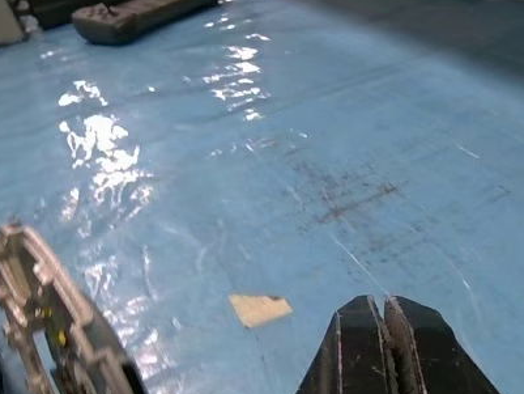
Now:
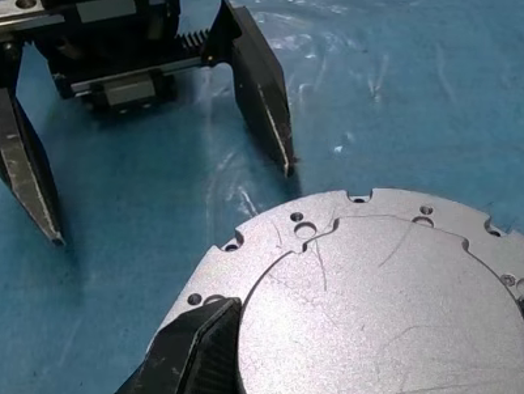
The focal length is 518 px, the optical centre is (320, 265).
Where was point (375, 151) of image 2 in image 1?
hidden
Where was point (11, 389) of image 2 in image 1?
out of view
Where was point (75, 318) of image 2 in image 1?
out of view
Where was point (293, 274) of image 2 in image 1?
out of view
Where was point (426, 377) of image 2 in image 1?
out of view
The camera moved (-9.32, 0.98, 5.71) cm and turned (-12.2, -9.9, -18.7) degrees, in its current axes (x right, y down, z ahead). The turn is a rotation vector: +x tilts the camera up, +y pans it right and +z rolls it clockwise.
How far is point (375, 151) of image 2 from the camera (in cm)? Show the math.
Match in image 1: hidden, so can't triangulate
Depth by eye ≈ 20.9 cm
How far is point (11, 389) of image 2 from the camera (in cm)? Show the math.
Match in image 1: out of view, so can't triangulate
Depth by eye ≈ 14.7 cm
